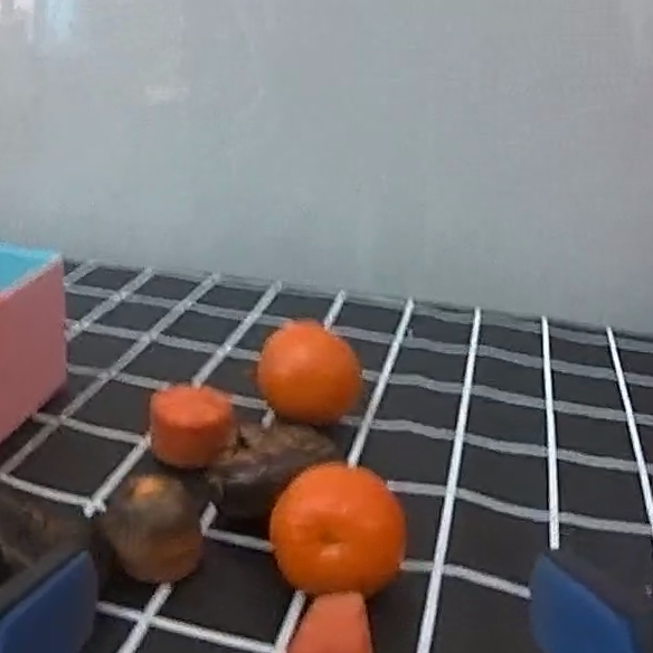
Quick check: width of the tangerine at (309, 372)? 4.2 cm
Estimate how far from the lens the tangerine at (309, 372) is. 31.4 cm
